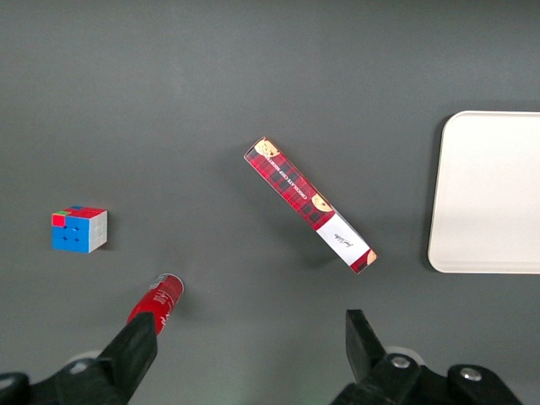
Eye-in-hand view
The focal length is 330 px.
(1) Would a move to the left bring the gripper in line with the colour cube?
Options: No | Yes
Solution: Yes
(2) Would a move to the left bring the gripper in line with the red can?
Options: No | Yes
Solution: Yes
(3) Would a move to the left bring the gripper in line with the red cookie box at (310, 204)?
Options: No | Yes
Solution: No
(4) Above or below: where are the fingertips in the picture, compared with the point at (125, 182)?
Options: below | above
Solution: below
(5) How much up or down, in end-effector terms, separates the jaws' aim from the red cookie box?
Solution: Up: 0.008 m
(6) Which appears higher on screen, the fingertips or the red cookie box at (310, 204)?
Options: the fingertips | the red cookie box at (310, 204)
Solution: the red cookie box at (310, 204)
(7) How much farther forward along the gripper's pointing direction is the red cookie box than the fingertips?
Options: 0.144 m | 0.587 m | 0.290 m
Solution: 0.290 m
